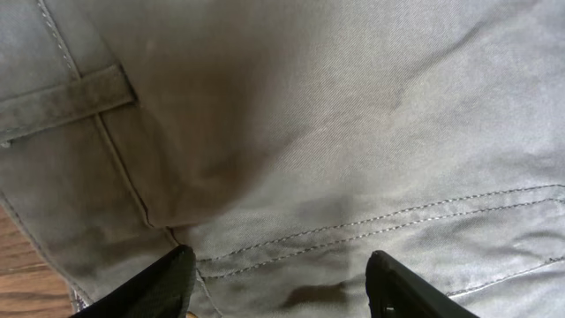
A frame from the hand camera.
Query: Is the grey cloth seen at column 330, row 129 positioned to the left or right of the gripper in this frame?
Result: Right!
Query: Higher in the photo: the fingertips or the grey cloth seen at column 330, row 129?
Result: The grey cloth seen at column 330, row 129.
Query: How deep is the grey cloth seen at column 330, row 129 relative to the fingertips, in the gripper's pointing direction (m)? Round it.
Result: Roughly 0.03 meters.
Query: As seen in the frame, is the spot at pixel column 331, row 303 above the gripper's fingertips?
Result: No.
